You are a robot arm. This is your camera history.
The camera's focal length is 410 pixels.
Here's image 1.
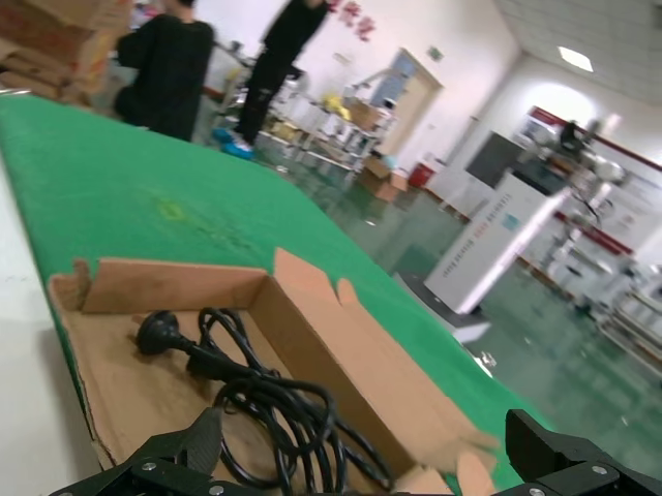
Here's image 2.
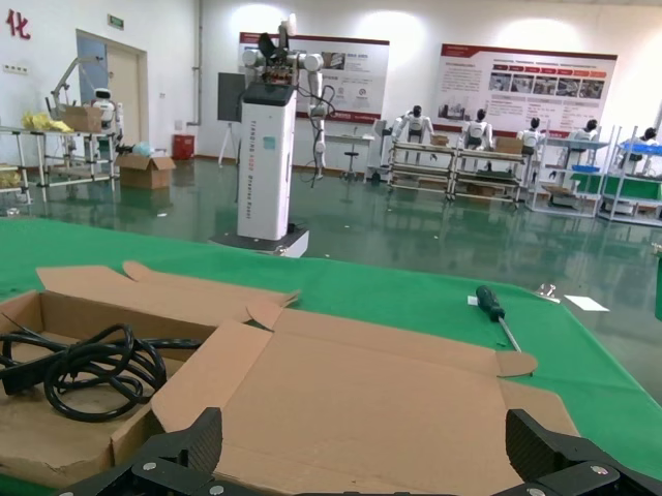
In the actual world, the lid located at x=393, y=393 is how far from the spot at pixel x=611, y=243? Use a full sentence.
The lid located at x=393, y=393 and the spot at pixel x=611, y=243 are 5.06 m apart.

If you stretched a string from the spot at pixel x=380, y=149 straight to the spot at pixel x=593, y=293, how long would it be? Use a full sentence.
In the real scene, the spot at pixel x=380, y=149 and the spot at pixel x=593, y=293 are separated by 4.00 m, point to point.

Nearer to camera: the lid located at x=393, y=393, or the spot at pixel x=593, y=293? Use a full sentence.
In this photo, of the lid located at x=393, y=393 and the spot at pixel x=593, y=293, the one closer to the camera is the lid located at x=393, y=393.

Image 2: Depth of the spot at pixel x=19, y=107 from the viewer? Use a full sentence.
The z-distance from the camera to the spot at pixel x=19, y=107 is 4.55 m.

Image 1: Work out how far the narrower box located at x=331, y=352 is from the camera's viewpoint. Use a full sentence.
The camera depth at the narrower box located at x=331, y=352 is 0.39 m.

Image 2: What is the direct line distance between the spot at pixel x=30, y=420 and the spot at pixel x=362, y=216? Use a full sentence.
A string stretched from the spot at pixel x=30, y=420 to the spot at pixel x=362, y=216 would measure 4.29 m.

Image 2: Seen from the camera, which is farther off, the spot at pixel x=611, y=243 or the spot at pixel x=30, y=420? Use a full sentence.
Comparing how far the spot at pixel x=611, y=243 and the spot at pixel x=30, y=420 are from the camera, the farther is the spot at pixel x=611, y=243.

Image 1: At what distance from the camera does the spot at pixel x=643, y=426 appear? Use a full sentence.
The z-distance from the camera to the spot at pixel x=643, y=426 is 3.22 m.

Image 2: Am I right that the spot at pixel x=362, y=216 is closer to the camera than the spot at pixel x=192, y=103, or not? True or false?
True.

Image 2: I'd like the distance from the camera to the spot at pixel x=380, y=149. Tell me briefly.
The depth of the spot at pixel x=380, y=149 is 6.30 m.

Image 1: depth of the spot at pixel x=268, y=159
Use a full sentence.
The spot at pixel x=268, y=159 is at a depth of 4.08 m.

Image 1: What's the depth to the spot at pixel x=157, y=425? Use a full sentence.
The spot at pixel x=157, y=425 has a depth from the camera of 0.28 m.

